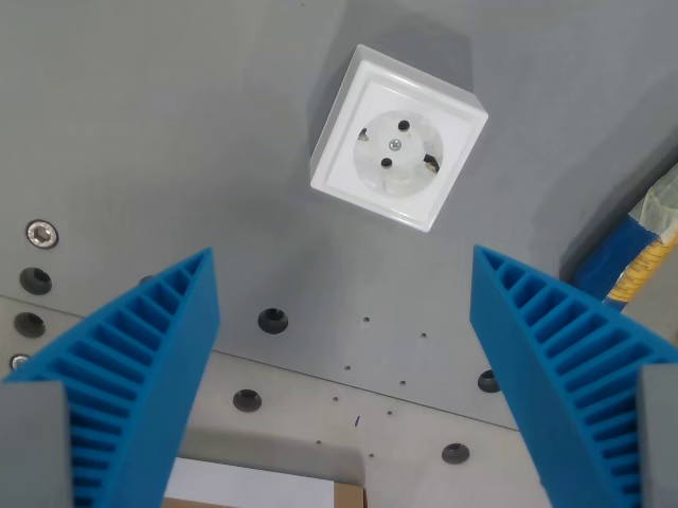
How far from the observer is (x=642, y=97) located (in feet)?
1.06

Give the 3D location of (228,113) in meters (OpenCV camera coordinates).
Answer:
(-0.058, -0.075, 0.327)

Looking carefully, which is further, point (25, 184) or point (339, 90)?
point (25, 184)

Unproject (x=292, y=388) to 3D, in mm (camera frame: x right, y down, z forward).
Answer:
(-31, 81, 403)

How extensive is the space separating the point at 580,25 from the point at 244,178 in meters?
0.18

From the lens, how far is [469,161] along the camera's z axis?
1.110 feet

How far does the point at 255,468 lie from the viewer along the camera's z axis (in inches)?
16.97

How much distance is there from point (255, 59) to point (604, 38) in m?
0.17

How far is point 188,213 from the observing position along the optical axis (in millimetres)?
351

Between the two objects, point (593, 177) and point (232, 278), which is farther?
point (232, 278)

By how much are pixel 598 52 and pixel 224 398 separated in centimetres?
28.9

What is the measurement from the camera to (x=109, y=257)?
0.36 meters

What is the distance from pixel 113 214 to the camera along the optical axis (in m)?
0.35

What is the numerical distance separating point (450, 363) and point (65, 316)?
0.23 metres

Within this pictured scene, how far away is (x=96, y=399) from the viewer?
0.10 meters

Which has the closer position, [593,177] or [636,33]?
[636,33]

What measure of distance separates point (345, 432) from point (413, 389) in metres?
0.05

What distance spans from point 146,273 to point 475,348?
7.85 inches

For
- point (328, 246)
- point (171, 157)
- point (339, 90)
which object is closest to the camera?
point (339, 90)

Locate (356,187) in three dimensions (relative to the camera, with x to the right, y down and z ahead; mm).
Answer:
(6, -33, 292)

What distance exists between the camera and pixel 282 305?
377 millimetres

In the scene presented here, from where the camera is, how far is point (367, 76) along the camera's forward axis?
0.27m

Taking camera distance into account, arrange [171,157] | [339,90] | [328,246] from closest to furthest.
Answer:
1. [339,90]
2. [171,157]
3. [328,246]
